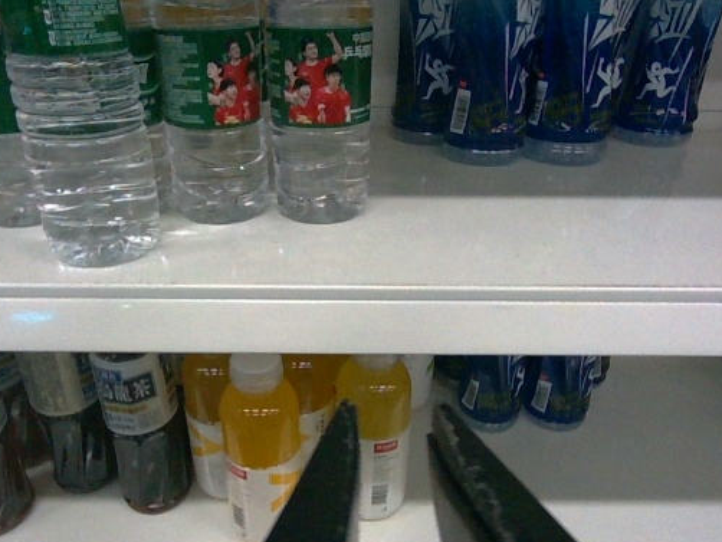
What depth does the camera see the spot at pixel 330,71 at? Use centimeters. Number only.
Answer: 32.3
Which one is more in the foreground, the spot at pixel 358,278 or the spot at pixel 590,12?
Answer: spot at pixel 358,278
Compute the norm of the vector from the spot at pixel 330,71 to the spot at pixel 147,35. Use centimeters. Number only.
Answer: 10.4
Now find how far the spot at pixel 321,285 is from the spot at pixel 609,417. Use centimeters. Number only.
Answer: 48.5
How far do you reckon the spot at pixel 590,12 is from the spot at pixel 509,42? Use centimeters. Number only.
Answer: 6.0
